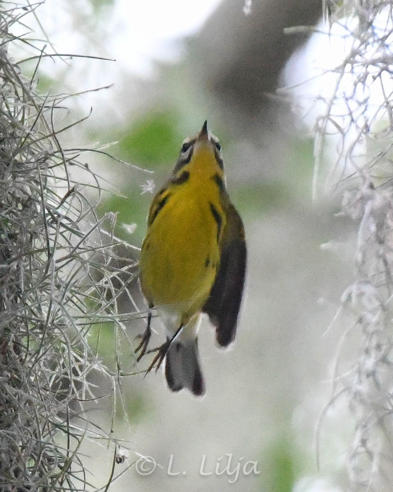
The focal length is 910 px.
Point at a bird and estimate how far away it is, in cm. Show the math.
Position in the image: (192, 260)
Endpoints: (178, 390), (205, 121)
Size in the image = √((205 - 178)² + (390 - 121)²) = 270 px
True size ≈ 10.8 cm
Distance = focal length × true size / size in the image = 910 × 10.8 / 270 = 36.4 cm
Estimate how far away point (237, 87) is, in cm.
42.4
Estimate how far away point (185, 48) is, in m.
0.428
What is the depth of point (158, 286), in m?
0.354
